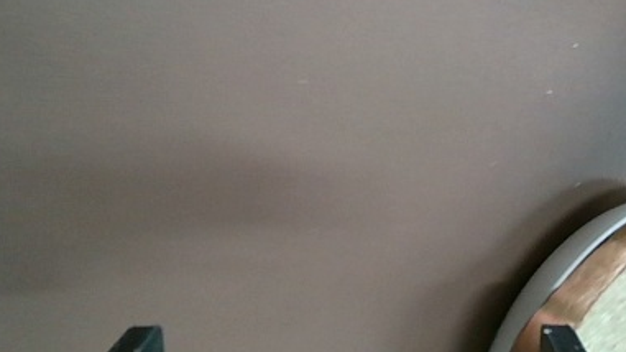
Which side of the gripper, right or left, faces toward the slice at pixel (598, 300) in the camera image? Return JSON.
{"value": "right"}
For someone being photographed and looking back at this camera, is the slice at pixel (598, 300) on their left or right? Return JSON.
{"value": "left"}
